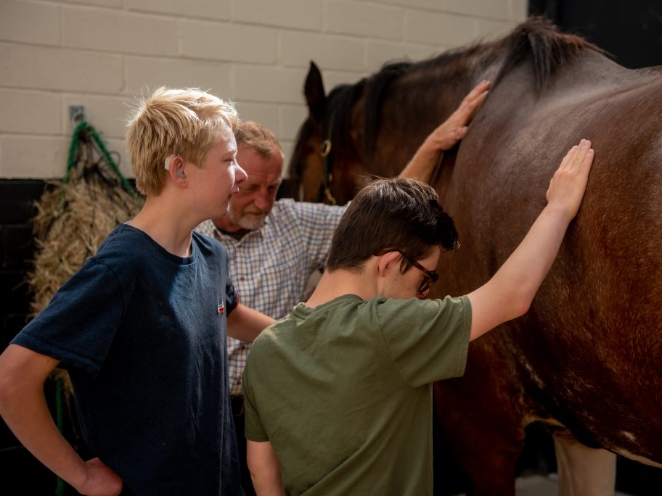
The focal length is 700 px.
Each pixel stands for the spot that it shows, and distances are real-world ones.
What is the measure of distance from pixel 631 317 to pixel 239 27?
242 cm

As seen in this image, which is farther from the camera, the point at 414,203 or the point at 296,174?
the point at 296,174

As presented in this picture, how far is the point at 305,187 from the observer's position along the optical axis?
10.4 feet

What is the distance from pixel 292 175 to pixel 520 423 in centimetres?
155

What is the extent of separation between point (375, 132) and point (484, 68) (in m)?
0.58

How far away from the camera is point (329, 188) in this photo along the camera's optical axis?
3063 millimetres

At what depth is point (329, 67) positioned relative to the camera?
11.6ft

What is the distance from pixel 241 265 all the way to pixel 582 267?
116 cm

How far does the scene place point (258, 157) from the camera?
2.28 meters

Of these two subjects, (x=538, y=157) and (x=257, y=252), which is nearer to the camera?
(x=538, y=157)

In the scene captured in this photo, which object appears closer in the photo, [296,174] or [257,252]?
[257,252]

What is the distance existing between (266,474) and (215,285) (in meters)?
0.48

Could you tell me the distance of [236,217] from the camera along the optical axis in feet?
7.62

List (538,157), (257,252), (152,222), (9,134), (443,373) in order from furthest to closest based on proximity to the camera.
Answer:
(9,134) > (257,252) > (538,157) > (152,222) > (443,373)

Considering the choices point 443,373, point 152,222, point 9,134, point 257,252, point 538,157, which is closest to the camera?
point 443,373

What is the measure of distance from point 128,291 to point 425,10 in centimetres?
285

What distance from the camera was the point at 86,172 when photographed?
2983 millimetres

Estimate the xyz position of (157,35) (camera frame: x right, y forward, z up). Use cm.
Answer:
(-78, 312, 95)

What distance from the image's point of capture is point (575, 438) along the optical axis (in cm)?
210

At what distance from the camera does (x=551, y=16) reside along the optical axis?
3920 millimetres

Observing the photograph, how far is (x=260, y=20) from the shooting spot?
3318 mm

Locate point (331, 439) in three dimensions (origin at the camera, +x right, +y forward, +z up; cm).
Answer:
(0, 128, -35)

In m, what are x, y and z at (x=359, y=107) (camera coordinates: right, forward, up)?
(0.12, 3.03, 0.61)
